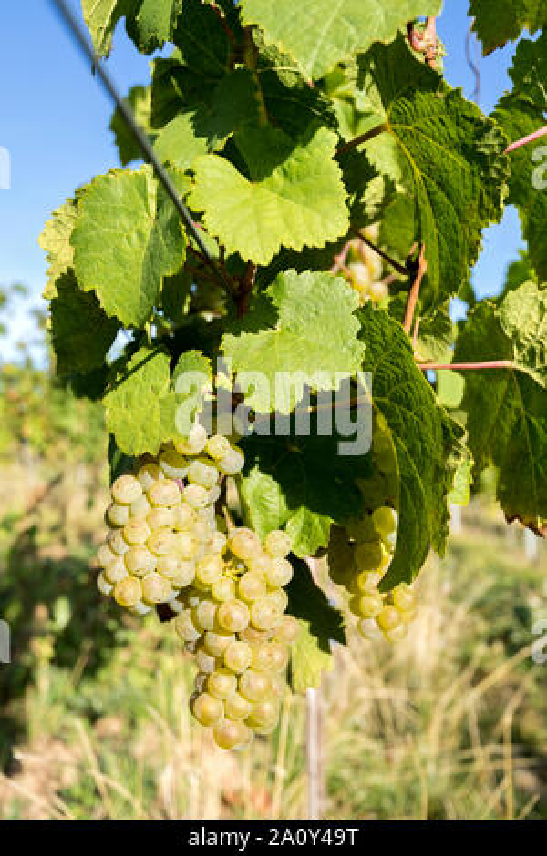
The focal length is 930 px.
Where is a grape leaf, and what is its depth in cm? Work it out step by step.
Position in the image: (411, 443)
Edges: (385, 312), (418, 570)
Size in pixels = √((418 - 385)² + (570 - 312)²) = 260 px
True size ≈ 13.4 cm
Distance from the camera = focal length × true size / size in pixels = 930 × 13.4 / 260 = 47.9 cm
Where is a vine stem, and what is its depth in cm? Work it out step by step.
Position in the image: (464, 365)
Edges: (418, 366), (511, 363)
Size in pixels = √((511 - 418)² + (366 - 363)²) = 93 px
True size ≈ 5.4 cm
Distance from the camera = focal length × true size / size in pixels = 930 × 5.4 / 93 = 54.0 cm
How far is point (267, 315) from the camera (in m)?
0.487
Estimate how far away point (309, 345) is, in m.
0.478
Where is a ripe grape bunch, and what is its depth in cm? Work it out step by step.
Position in the image: (203, 581)
Edges: (152, 458), (265, 731)
Size in pixels = √((265 - 152)² + (731 - 458)²) = 295 px
True size ≈ 16.5 cm
Distance from the camera = focal length × true size / size in pixels = 930 × 16.5 / 295 = 52.0 cm
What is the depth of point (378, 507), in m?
0.555
